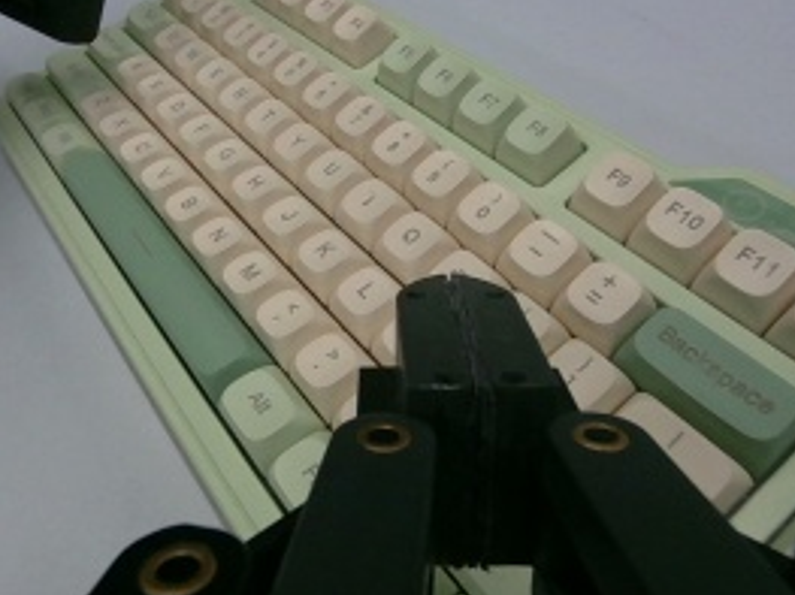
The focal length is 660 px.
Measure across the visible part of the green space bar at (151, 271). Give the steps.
Actual size ≈ 1.6 cm
Edge pixels: (135, 283), (182, 250)
Size in pixels = √((182 - 135)² + (283 - 250)²) = 57 px
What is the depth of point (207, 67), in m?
0.238
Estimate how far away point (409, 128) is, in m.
0.191
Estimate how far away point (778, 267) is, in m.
0.139
